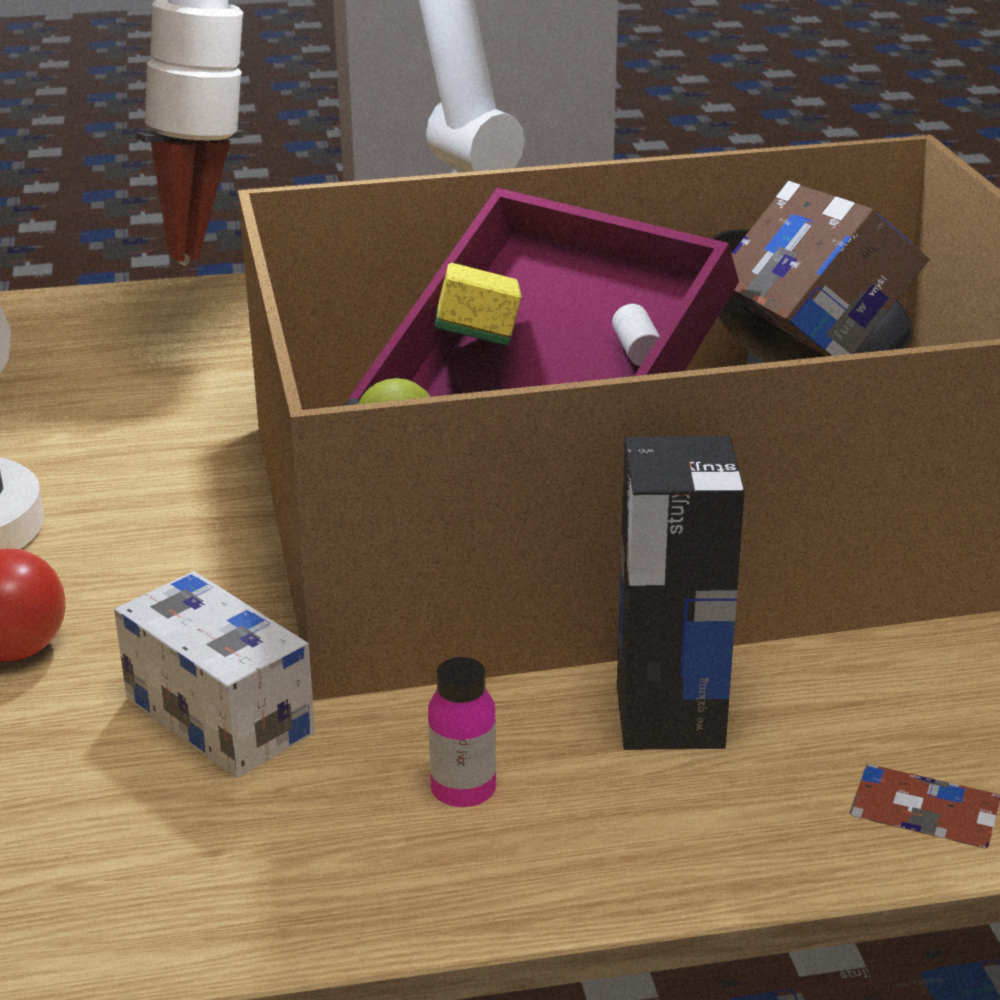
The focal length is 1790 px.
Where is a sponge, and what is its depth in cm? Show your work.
Position in the image: (478, 304)
Edge pixels: (441, 295), (516, 313)
Apparent size = sqrt((516 - 441)**2 + (313 - 295)**2) = 77 px
True size ~ 5.7 cm
Depth = focal length * true size / apparent size = 1790 * 5.7 / 77 = 132.5 cm
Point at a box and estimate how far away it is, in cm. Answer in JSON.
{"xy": [823, 268], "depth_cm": 126.4}
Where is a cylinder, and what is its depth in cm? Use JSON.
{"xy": [635, 332], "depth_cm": 131.3}
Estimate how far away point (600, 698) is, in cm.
122.7
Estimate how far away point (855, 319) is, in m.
1.276
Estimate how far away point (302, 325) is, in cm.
151.4
